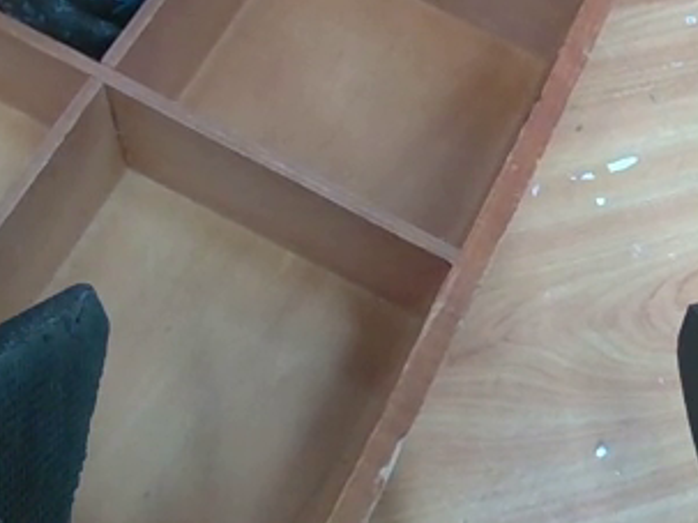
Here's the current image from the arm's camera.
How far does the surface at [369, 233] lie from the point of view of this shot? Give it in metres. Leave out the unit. 0.21
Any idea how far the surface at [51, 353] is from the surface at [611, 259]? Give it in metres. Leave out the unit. 0.17
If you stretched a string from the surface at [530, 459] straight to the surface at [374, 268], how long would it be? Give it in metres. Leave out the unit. 0.06
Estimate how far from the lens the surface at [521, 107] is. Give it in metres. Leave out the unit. 0.26
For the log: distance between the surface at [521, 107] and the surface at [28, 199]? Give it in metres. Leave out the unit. 0.13
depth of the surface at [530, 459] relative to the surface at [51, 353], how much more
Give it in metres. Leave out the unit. 0.11
